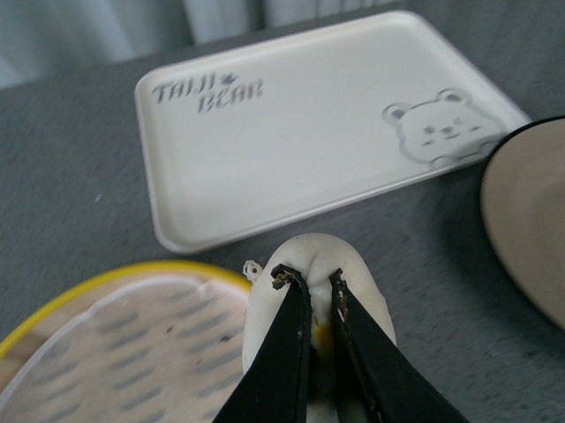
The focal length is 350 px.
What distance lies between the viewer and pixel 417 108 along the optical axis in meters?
0.39

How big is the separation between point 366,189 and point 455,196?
80 mm

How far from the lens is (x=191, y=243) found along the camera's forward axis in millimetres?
305

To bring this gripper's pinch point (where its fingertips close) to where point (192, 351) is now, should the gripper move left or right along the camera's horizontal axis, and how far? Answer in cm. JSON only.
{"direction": "left", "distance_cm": 6.9}

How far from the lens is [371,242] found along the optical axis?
302 millimetres

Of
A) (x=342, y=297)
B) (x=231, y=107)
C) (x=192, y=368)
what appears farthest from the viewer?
(x=231, y=107)

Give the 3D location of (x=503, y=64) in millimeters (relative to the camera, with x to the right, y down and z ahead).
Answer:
(268, -184, 422)

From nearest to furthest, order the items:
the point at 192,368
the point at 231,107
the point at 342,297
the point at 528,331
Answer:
the point at 342,297, the point at 192,368, the point at 528,331, the point at 231,107

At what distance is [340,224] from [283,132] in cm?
12.7

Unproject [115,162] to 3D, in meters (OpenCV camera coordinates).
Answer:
(-0.175, -0.057, 0.368)

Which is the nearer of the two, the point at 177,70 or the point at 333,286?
the point at 333,286

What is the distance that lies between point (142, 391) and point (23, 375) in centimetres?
7.6

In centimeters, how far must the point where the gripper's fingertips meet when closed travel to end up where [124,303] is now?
19.0

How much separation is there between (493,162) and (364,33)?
0.960 ft

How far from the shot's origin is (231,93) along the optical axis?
42.0cm

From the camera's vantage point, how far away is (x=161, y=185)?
34.3 centimetres

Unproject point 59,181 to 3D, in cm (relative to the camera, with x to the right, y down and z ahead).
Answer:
(-22.9, -3.6, 35.9)

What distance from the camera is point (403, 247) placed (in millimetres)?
299

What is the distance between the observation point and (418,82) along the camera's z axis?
0.41 metres

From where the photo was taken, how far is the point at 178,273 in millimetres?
236

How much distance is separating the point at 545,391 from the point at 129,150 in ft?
1.36

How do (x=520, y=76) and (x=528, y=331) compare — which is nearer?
(x=528, y=331)

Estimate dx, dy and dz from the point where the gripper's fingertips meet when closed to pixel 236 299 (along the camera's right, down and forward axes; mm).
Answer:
(-40, 34, 135)

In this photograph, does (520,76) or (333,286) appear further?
(520,76)

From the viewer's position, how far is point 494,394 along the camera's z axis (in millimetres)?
237

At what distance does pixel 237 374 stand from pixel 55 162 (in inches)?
12.05

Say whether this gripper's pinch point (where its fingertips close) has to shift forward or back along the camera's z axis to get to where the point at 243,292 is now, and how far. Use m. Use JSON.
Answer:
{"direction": "forward", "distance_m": 0.125}
